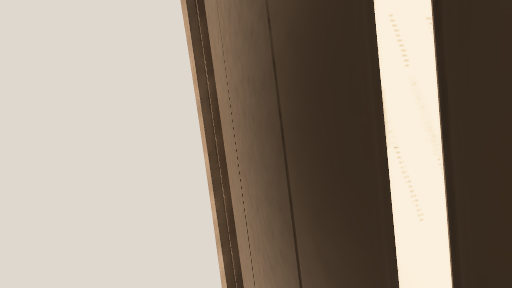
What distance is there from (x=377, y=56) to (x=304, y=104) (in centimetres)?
9.8

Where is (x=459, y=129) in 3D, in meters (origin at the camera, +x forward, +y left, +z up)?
(0.088, -0.100, 0.007)

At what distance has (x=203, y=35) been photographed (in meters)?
1.23

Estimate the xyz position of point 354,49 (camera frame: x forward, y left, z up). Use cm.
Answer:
(13.9, -7.6, 7.3)

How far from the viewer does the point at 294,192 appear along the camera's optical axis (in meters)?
0.28

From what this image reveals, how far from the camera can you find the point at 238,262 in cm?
132.5

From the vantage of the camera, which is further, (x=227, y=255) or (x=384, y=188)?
(x=227, y=255)

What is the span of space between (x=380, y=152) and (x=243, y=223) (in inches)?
33.61

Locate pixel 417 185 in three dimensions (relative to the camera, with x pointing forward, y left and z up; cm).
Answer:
(10.9, -9.8, -2.5)

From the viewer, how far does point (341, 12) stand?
0.481 feet

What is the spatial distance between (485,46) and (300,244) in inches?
11.35

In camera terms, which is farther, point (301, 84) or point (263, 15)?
point (263, 15)

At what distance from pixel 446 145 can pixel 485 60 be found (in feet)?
0.13

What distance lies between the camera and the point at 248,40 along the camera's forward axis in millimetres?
396

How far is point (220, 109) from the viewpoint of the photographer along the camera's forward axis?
1.19m

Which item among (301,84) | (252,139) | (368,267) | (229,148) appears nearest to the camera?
(368,267)

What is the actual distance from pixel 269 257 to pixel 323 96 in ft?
1.52

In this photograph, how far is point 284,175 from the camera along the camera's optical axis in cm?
30.7

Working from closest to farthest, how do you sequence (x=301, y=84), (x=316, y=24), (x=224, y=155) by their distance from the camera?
1. (x=316, y=24)
2. (x=301, y=84)
3. (x=224, y=155)

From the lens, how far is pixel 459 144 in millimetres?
89

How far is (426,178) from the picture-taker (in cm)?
10.4

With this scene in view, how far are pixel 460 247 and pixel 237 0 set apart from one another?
550mm

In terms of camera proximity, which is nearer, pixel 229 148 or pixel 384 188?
pixel 384 188
